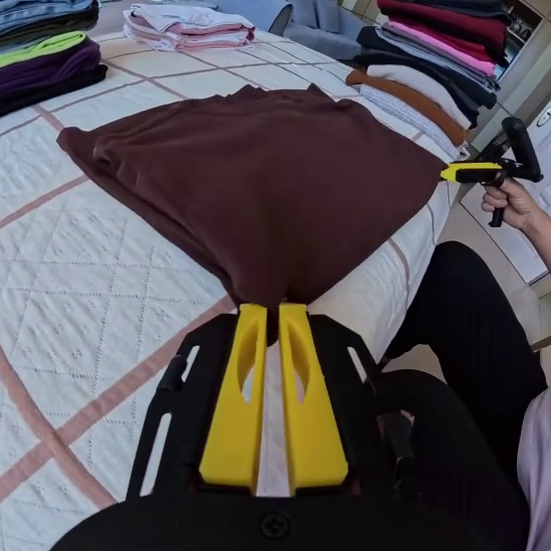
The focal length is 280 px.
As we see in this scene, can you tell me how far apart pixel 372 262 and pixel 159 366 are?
10.75 inches

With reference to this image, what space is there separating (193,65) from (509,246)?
9.520 feet

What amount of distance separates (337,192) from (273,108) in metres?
0.232

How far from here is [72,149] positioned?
27.6 cm

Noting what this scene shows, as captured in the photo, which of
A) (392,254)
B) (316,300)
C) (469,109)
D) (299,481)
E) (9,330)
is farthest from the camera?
(469,109)

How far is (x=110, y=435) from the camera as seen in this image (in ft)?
0.503

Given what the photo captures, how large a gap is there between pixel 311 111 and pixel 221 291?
446mm

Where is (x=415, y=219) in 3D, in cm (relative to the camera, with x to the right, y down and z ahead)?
(24.4, -10.1, 45.7)

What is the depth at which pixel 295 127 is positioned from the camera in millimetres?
435

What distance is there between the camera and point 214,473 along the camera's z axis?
5.6 cm

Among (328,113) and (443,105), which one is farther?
(443,105)

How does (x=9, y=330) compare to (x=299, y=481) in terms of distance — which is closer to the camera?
(x=299, y=481)

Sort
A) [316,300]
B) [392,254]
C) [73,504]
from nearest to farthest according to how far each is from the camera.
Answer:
[73,504] → [316,300] → [392,254]

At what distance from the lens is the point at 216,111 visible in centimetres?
41.1

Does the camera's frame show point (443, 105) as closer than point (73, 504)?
No

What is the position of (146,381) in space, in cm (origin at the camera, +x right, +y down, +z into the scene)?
(-9.5, 7.7, 18.4)

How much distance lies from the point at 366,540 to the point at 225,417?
48mm

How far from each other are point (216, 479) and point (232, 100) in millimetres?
546

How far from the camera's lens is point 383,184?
42.8 cm

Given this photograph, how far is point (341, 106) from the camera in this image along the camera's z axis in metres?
0.563

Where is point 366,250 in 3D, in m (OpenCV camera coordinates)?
(0.113, -0.032, 0.343)

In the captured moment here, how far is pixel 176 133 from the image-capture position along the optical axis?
34.4 cm

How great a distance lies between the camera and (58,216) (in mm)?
234
